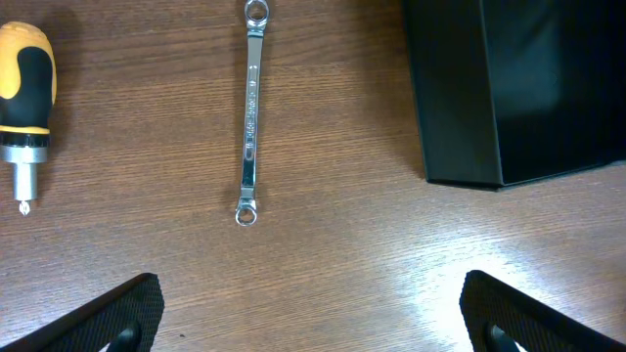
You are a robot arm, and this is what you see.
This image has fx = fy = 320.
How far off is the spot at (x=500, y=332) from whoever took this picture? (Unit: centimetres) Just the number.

8.1

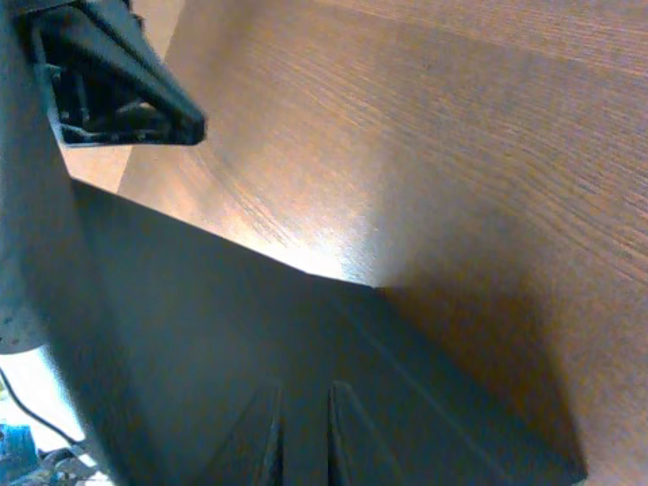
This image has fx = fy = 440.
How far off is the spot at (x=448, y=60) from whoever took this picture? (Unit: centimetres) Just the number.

38.4

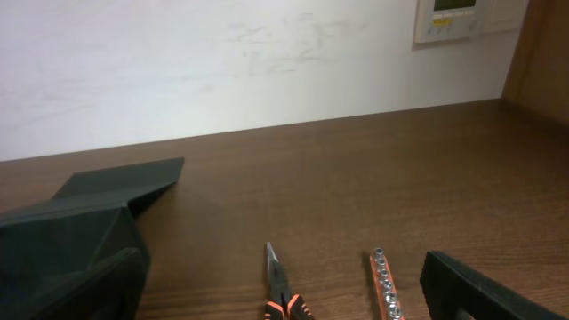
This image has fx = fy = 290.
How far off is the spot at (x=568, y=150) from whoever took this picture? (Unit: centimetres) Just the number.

44.8

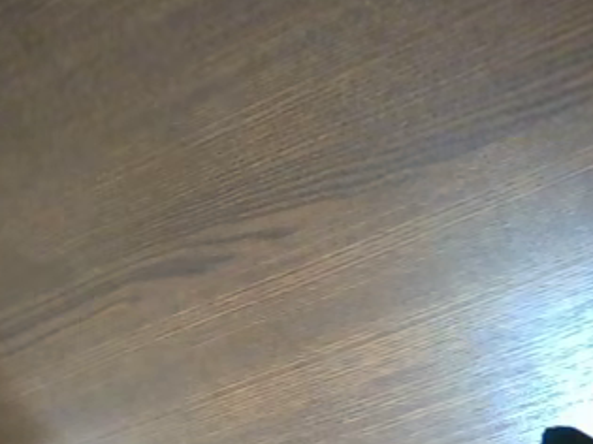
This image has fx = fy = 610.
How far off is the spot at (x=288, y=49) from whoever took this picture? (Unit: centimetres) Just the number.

32.8

